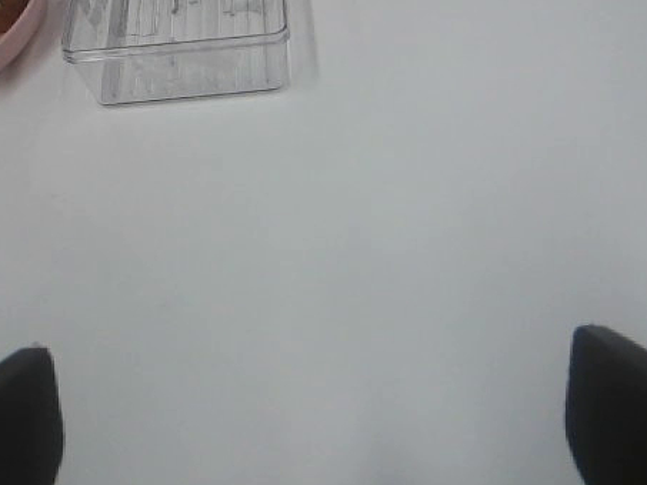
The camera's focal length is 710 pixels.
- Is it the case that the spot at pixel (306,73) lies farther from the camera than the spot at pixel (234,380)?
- yes
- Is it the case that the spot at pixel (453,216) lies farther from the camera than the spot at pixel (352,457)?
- yes
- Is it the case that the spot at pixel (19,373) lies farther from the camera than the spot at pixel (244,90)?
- no
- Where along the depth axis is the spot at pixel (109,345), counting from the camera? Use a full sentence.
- In this image, the depth of the spot at pixel (109,345) is roughly 0.357 m.
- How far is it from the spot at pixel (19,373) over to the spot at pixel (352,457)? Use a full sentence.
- distance from the spot at pixel (19,373) to the spot at pixel (352,457) is roughly 0.240 m
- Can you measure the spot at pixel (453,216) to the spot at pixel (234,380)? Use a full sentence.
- Taking depth into account, the spot at pixel (453,216) and the spot at pixel (234,380) are 0.145 m apart.
